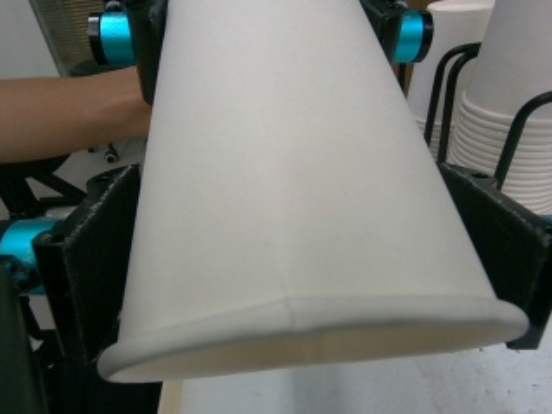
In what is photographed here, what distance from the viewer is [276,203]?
0.214ft

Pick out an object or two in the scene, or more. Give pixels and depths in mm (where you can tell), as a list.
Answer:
- cup (296, 174)
- stacks (547, 104): 221 mm

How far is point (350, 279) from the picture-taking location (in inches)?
2.33

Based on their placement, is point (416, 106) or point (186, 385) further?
point (416, 106)

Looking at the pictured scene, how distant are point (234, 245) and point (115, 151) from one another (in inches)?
88.39

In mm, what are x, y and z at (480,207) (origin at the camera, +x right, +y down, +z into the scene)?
(46, 0, 88)

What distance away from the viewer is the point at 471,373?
0.714 feet

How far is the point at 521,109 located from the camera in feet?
0.71

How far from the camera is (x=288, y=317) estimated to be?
55 mm

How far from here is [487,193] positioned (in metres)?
0.09

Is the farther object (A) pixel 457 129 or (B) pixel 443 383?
(A) pixel 457 129

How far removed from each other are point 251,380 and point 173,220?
7.33 inches

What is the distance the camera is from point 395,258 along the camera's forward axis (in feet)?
0.21

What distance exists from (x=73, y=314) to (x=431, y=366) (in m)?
0.21

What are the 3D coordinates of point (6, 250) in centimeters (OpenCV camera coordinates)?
(-5.6, 0.9, 7.5)

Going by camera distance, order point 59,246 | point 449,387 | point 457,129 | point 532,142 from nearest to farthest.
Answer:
point 59,246, point 449,387, point 532,142, point 457,129

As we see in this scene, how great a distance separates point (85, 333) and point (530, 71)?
0.26m

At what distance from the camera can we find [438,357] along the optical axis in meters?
0.23
